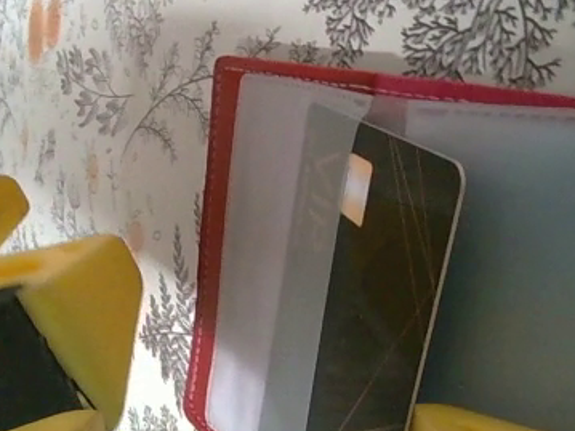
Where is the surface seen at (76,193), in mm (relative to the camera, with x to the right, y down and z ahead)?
(-101, -11, 294)

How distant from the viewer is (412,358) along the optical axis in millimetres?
97

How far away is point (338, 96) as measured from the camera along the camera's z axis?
117mm

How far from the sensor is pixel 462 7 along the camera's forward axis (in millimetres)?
106

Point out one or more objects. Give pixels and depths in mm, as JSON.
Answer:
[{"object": "black credit card", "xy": [383, 345], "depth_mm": 103}]

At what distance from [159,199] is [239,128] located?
69 mm

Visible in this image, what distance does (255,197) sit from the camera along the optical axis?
14.7 cm

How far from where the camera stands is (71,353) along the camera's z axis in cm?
11.2

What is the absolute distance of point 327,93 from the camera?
0.120m

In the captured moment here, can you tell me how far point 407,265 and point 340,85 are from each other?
0.044 meters

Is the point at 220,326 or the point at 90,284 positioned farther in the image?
the point at 220,326

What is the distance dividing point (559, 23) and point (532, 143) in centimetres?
2.1

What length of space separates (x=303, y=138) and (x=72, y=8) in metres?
0.215

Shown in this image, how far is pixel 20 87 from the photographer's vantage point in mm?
396

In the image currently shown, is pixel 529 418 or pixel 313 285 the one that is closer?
pixel 529 418

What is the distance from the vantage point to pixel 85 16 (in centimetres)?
27.6

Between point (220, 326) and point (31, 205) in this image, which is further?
point (31, 205)

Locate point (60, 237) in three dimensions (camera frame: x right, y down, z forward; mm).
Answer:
(-119, 12, 320)
